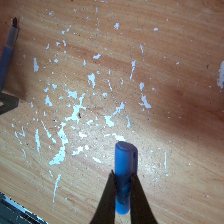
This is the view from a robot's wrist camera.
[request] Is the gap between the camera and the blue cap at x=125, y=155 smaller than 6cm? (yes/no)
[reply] No.
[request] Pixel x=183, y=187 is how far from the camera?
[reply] 15.5cm.
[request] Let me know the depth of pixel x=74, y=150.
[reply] 19.9cm.
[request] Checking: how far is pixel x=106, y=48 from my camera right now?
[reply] 16.8cm.
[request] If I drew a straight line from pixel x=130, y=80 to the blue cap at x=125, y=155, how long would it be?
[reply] 10.5cm.
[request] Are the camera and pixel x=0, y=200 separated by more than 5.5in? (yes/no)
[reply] Yes.
